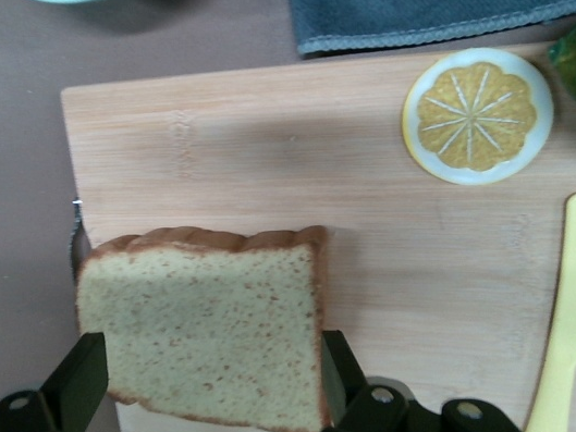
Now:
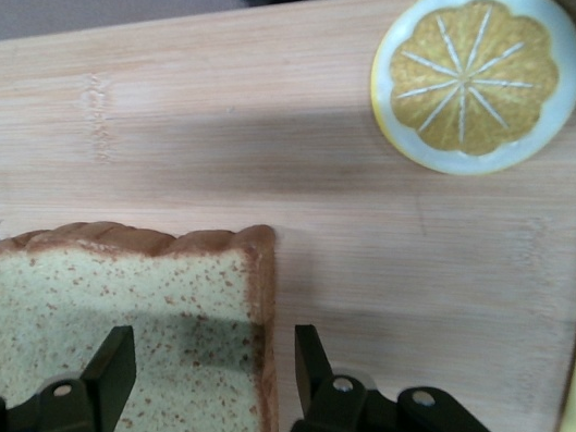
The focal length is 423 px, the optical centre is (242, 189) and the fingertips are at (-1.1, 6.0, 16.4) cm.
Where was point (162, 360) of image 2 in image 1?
[240, 333]
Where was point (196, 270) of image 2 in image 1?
[271, 261]
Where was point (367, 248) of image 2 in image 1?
[399, 241]
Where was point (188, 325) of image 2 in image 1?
[263, 305]
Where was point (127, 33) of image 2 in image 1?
[211, 79]
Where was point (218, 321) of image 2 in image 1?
[287, 300]
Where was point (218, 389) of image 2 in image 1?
[285, 353]
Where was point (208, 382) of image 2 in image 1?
[278, 348]
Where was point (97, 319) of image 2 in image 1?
[186, 304]
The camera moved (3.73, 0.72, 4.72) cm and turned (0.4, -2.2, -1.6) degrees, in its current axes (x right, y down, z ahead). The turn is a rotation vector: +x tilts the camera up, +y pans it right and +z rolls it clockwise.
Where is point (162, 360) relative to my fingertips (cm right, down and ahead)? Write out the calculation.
In image 1: (240, 333)
Lens distortion: small
Corrected for the turn = (240, 333) rotated by (-0.4, 2.2, 1.6) degrees = (252, 336)
Parallax in x = 252 − 162 = 90 px
Pixels from centre = 252 − 242 = 10 px
Depth = (focal length × move right − pixels from centre × move ahead) ÷ parallax = (423 × 3.73 − 10 × 4.72) ÷ 90 = (1577.79 − 47.2) ÷ 90 = 1530.59 ÷ 90 = 17.0 cm
Right of the camera = (x − centre x) × depth ÷ focal length = (162 − 242) × 17.0 ÷ 423 = -3.2 cm
Down from the camera = (y − centre y) × depth ÷ focal length = (360 − 189) × 17.0 ÷ 423 = 6.9 cm
Offset = (right, down, depth) − fingertips = (-3.2, 6.9, 17.0) − (-1.1, 6.0, 16.4) = (-2.1, 0.9, 0.6) cm
Between the fingers? maybe
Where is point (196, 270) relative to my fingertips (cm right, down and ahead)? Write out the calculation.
In image 1: (271, 261)
Lens distortion: small
Corrected for the turn = (271, 261) rotated by (-0.4, 2.2, 1.6) degrees = (285, 265)
Parallax in x = 285 − 196 = 89 px
Pixels from centre = 285 − 242 = 43 px
Depth = (focal length × move right − pixels from centre × move ahead) ÷ parallax = (423 × 3.73 − 43 × 4.72) ÷ 89 = (1577.79 − 202.96) ÷ 89 = 1374.83 ÷ 89 = 15.4 cm
Right of the camera = (x − centre x) × depth ÷ focal length = (196 − 242) × 15.4 ÷ 423 = -1.7 cm
Down from the camera = (y − centre y) × depth ÷ focal length = (270 − 189) × 15.4 ÷ 423 = 2.9 cm
Offset = (right, down, depth) − fingertips = (-1.7, 2.9, 15.4) − (-1.1, 6.0, 16.4) = (-0.6, -3.1, -1.0) cm
Between the fingers? no
